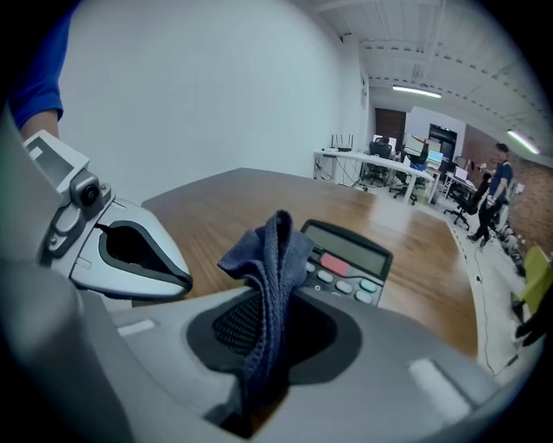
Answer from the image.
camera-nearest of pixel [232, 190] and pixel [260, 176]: Pixel [232, 190]
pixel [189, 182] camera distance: 0.604 m
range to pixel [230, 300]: 0.076 m
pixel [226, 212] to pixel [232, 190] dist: 0.154 m
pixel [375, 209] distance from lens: 0.295 m
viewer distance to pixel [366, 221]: 0.260 m
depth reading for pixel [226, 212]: 0.317 m
